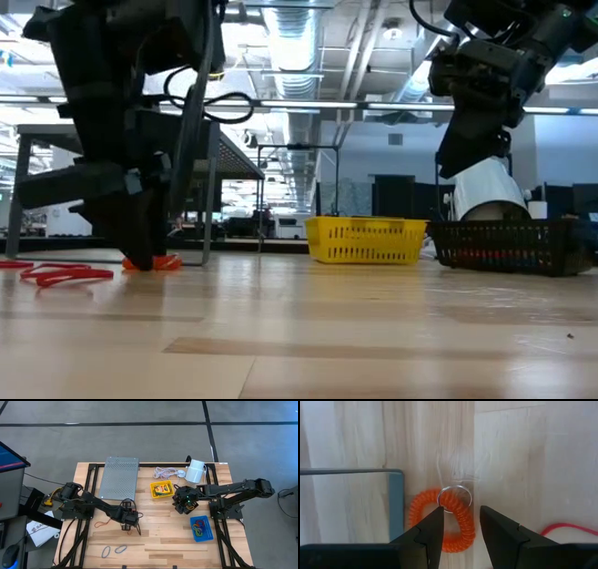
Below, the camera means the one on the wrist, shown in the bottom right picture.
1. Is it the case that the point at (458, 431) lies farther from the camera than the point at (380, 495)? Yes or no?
No
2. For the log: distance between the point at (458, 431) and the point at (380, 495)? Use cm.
9.0 cm
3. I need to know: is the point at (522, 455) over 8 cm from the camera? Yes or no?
Yes
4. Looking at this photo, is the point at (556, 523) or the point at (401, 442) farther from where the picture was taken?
The point at (401, 442)
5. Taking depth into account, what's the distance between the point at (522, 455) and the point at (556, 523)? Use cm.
5.0 cm
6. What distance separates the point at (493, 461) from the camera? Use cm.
10.4 cm
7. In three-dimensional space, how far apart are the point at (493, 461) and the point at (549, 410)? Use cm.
4.4 cm
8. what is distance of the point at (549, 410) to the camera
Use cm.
9.1 cm
